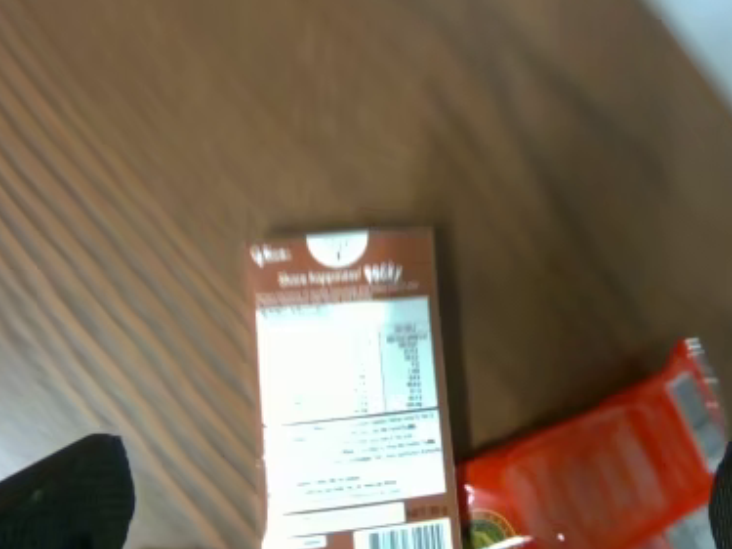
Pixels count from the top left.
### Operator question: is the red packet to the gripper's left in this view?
no

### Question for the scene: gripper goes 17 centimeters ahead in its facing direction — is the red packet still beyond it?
no

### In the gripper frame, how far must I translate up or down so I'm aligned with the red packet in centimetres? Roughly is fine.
down by 14

